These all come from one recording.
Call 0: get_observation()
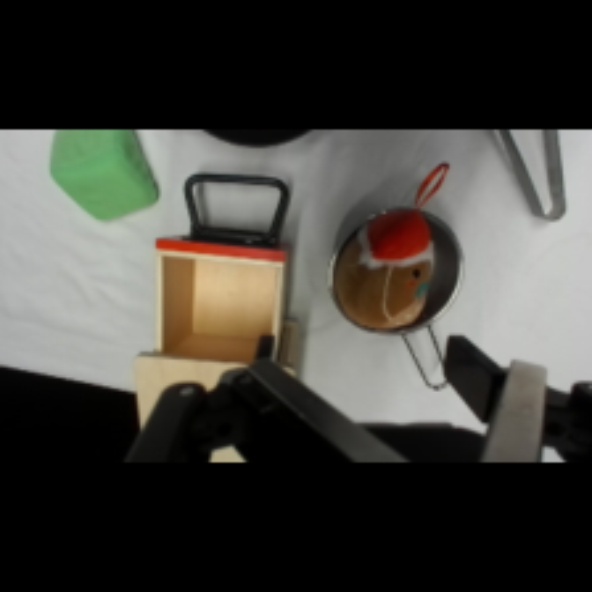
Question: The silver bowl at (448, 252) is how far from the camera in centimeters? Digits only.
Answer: 31.9

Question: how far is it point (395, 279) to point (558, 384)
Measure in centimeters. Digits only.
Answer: 30.7

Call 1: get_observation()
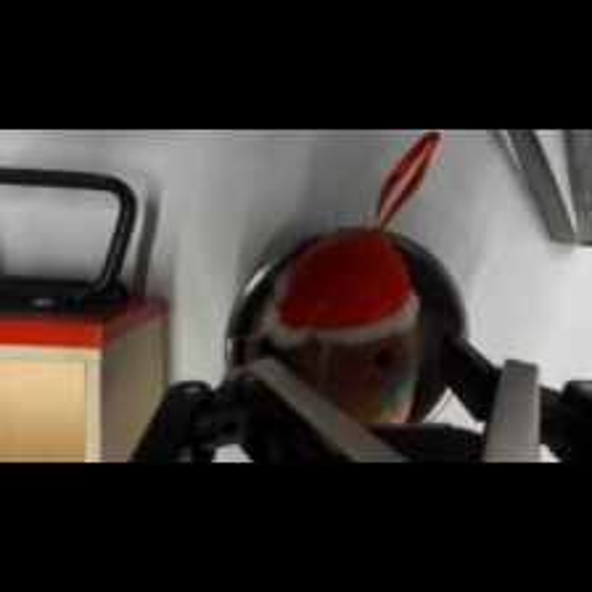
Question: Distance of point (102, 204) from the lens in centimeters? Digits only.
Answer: 18.5

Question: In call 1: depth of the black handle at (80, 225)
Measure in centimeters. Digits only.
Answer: 18.7

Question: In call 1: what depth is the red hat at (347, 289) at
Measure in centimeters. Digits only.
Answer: 13.3

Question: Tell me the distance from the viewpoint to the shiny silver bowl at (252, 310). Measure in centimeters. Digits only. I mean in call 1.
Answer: 16.3

